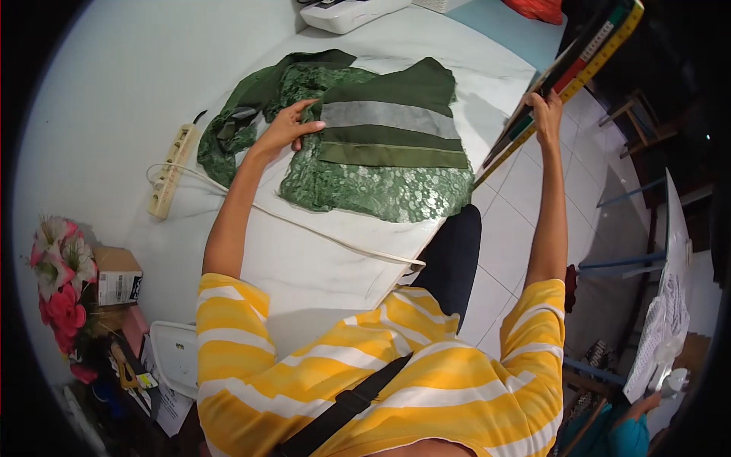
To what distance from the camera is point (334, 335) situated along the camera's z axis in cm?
25.9

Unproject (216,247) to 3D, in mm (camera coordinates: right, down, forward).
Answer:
(-248, 29, 313)

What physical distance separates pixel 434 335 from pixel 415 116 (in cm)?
38.3

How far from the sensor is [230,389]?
0.507 feet

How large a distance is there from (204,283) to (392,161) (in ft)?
1.200

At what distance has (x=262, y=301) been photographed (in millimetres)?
339

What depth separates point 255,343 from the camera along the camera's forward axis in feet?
0.813

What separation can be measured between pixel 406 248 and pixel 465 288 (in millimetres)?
323

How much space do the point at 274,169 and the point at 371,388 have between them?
1.243 feet

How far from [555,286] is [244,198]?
50.7 centimetres

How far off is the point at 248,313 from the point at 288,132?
0.283 metres

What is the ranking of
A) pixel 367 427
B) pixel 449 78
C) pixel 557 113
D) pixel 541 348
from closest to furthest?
pixel 367 427, pixel 541 348, pixel 557 113, pixel 449 78

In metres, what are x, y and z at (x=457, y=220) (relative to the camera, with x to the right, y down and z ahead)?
(0.261, -0.024, 0.677)

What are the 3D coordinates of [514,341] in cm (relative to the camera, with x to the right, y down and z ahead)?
(19.7, 15.5, 24.9)

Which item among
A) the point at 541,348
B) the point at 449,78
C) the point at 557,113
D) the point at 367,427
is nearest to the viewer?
the point at 367,427

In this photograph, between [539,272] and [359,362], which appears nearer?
[359,362]

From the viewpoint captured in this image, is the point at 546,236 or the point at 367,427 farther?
the point at 546,236

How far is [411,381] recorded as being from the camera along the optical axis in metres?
0.195

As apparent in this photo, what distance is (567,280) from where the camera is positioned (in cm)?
97.3

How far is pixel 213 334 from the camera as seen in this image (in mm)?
220

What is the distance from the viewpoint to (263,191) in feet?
1.267

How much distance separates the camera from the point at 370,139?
36.8cm

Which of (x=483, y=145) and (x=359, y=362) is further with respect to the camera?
(x=483, y=145)
